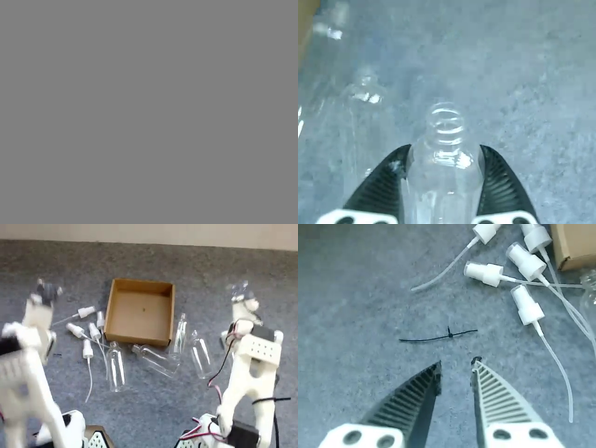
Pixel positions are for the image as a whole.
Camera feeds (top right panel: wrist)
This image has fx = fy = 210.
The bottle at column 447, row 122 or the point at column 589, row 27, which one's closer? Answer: bottle at column 447, row 122
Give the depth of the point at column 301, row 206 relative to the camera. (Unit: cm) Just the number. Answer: 18.2
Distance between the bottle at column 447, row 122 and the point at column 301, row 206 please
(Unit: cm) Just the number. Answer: 14.7
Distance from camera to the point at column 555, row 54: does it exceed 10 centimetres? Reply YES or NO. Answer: YES
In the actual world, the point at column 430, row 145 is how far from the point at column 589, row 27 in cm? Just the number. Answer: 21.4
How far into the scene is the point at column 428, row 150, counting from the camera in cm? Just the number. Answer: 19.4
